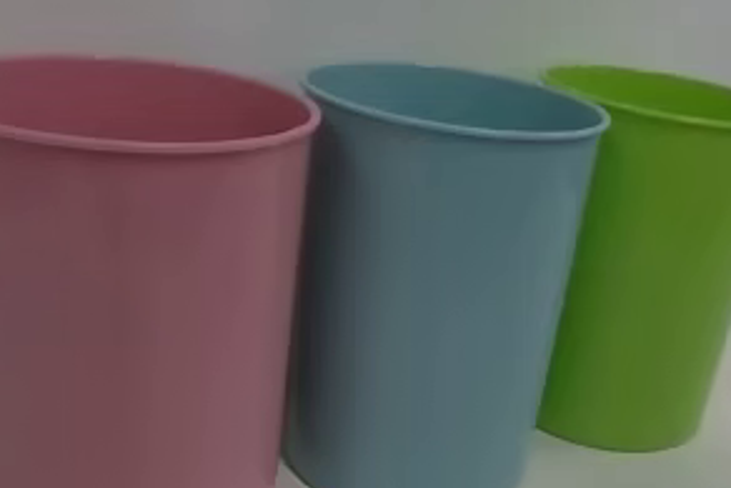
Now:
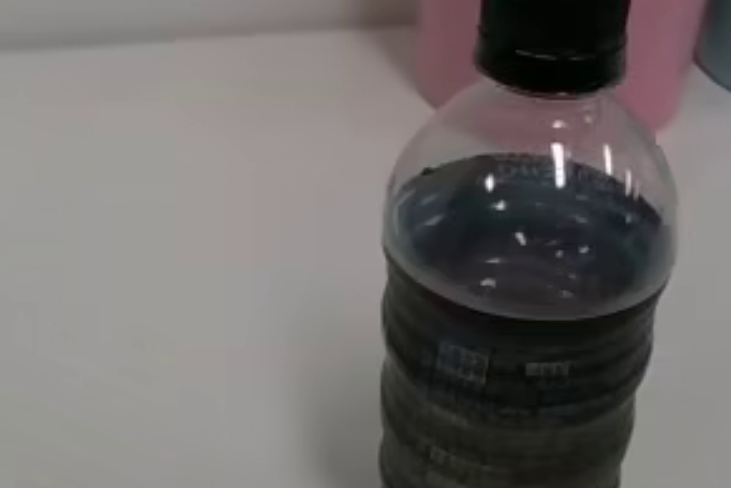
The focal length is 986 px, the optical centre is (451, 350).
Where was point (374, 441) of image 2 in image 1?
out of view
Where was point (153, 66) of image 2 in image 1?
out of view
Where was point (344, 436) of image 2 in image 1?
out of view
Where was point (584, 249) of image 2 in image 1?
out of view
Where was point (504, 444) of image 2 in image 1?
out of view
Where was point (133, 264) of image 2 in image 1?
out of view
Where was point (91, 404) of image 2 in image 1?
out of view
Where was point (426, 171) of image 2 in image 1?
out of view
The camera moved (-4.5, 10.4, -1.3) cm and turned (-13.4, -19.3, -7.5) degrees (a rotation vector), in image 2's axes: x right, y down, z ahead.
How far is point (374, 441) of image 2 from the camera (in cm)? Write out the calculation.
Same point in image 1: out of view, so can't triangulate
Depth by eye: about 33.5 cm
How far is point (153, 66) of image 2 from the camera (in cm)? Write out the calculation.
Same point in image 1: out of view, so can't triangulate
Depth by eye: about 55.1 cm
